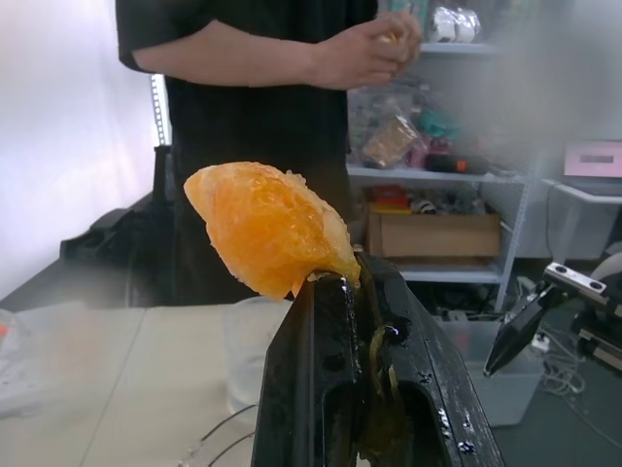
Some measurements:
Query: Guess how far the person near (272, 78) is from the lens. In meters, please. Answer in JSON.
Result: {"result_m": 0.527}
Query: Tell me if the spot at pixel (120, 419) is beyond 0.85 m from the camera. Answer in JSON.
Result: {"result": false}
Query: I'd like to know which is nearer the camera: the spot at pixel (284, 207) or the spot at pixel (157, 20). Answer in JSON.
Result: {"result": "spot at pixel (284, 207)"}
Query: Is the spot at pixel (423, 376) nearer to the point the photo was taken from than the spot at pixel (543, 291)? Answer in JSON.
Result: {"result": true}
